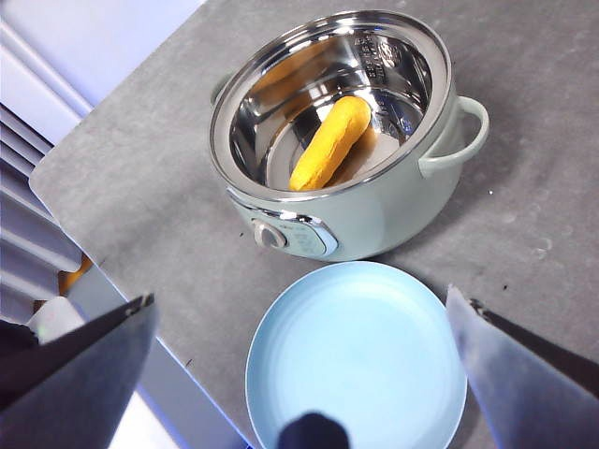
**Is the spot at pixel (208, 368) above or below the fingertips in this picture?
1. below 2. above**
1

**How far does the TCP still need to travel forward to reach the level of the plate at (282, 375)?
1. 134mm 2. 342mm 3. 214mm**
3

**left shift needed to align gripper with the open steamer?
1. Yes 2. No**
2

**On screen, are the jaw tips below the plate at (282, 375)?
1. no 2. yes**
1

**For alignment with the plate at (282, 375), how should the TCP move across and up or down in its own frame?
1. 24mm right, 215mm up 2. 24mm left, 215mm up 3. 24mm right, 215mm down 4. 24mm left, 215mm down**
4

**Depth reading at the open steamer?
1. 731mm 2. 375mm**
2

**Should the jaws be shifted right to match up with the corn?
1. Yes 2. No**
1

